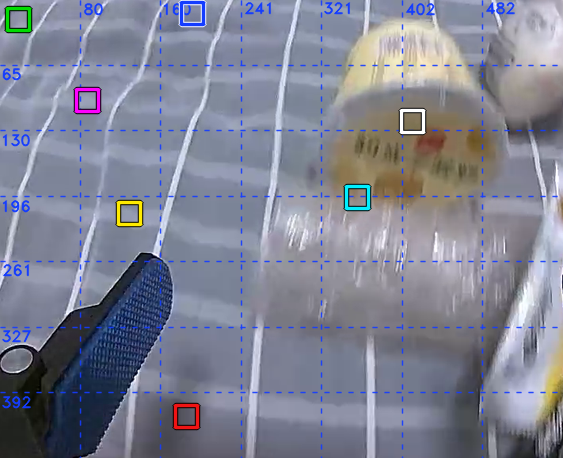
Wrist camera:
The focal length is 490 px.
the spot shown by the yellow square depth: 23.5cm.
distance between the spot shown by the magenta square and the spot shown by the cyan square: 18.0cm.
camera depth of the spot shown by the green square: 32.7cm.
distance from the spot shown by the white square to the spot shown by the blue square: 20.4cm.
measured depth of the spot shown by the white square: 18.7cm.
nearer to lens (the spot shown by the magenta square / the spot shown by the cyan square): The spot shown by the cyan square.
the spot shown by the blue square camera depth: 31.7cm.
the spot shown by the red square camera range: 18.8cm.
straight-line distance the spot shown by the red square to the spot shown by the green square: 32.3cm.
